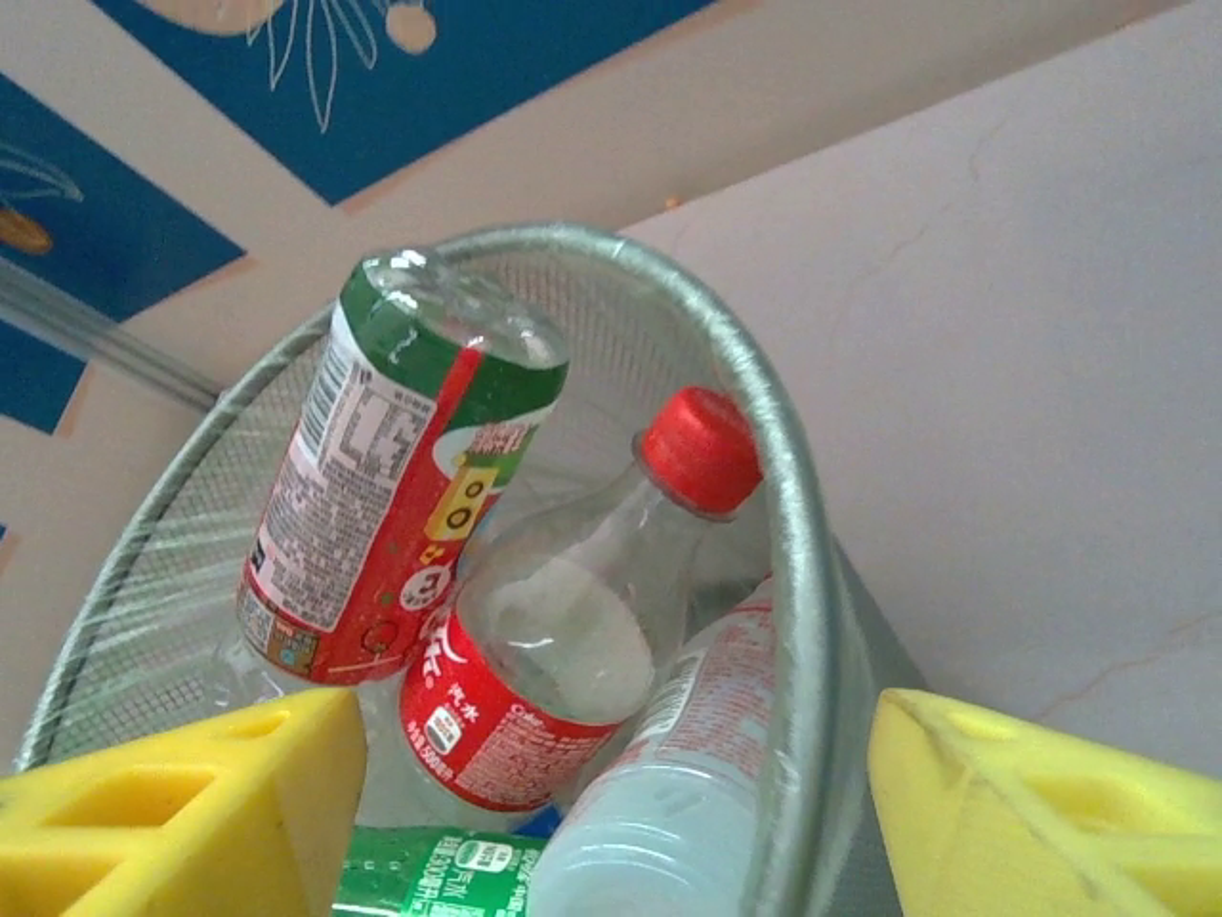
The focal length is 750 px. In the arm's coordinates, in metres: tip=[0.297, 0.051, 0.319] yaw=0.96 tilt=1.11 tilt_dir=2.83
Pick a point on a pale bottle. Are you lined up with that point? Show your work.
Pale bottle: at (669, 784)
Where the gripper would land if lowered vertically: (987, 864)
Error right in the image ≈ -0.025 m
Error up in the image ≈ 0.002 m
Image right, in the arm's axes = (cos(yaw), sin(yaw)) = (cos(0.96), sin(0.96)) = (0.574, 0.819)
Image up, in the arm's axes = (-sin(yaw), cos(yaw)) = (-0.819, 0.574)
Move = error right × image right + error up × image up = -0.025 × (0.574, 0.819) + 0.002 × (-0.819, 0.574) = (-0.016, -0.019) m
New position = tip + move = (0.297, 0.051) + (-0.016, -0.019) = (0.281, 0.032) m
Length of the move = √((-0.016)² + (-0.019)²) = 0.025 m
Lined up (within 0.02 m)? 0.025 ≥ 0.02, so no
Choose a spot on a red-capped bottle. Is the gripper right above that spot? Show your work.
Red-capped bottle: at (573, 631)
Where the gripper would land if lowered vertically: (987, 864)
Error right in the image ≈ -0.053 m
Error up in the image ≈ 0.040 m
Image right, in the arm's axes = (cos(yaw), sin(yaw)) = (cos(0.96), sin(0.96)) = (0.574, 0.819)
Image up, in the arm's axes = (-sin(yaw), cos(yaw)) = (-0.819, 0.574)
Move = error right × image right + error up × image up = -0.053 × (0.574, 0.819) + 0.040 × (-0.819, 0.574) = (-0.063, -0.020) m
New position = tip + move = (0.297, 0.051) + (-0.063, -0.020) = (0.234, 0.031) m
Length of the move = √((-0.063)² + (-0.020)²) = 0.066 m
Lined up (within 0.02 m)? 0.066 ≥ 0.02, so no
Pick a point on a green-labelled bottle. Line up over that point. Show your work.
Green-labelled bottle: at (430, 885)
Where the gripper would land if lowered vertically: (987, 864)
Error right in the image ≈ -0.094 m
Error up in the image ≈ -0.014 m
Image right, in the arm's axes = (cos(yaw), sin(yaw)) = (cos(0.96), sin(0.96)) = (0.574, 0.819)
Image up, in the arm's axes = (-sin(yaw), cos(yaw)) = (-0.819, 0.574)
Move = error right × image right + error up × image up = -0.094 × (0.574, 0.819) + (-0.014) × (-0.819, 0.574) = (-0.042, -0.085) m
New position = tip + move = (0.297, 0.051) + (-0.042, -0.085) = (0.255, -0.034) m
Length of the move = √((-0.042)² + (-0.085)²) = 0.095 m
Lined up before the move (within 0.02 m)? 0.095 ≥ 0.02, so no
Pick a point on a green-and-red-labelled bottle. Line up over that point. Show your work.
Green-and-red-labelled bottle: at (382, 497)
Where the gripper would land if lowered vertically: (987, 864)
Error right in the image ≈ -0.085 m
Error up in the image ≈ 0.070 m
Image right, in the arm's axes = (cos(yaw), sin(yaw)) = (cos(0.96), sin(0.96)) = (0.574, 0.819)
Image up, in the arm's axes = (-sin(yaw), cos(yaw)) = (-0.819, 0.574)
Move = error right × image right + error up × image up = -0.085 × (0.574, 0.819) + 0.070 × (-0.819, 0.574) = (-0.106, -0.029) m
New position = tip + move = (0.297, 0.051) + (-0.106, -0.029) = (0.191, 0.022) m
Length of the move = √((-0.106)² + (-0.029)²) = 0.110 m
Lined up before the move (within 0.02 m)? 0.110 ≥ 0.02, so no
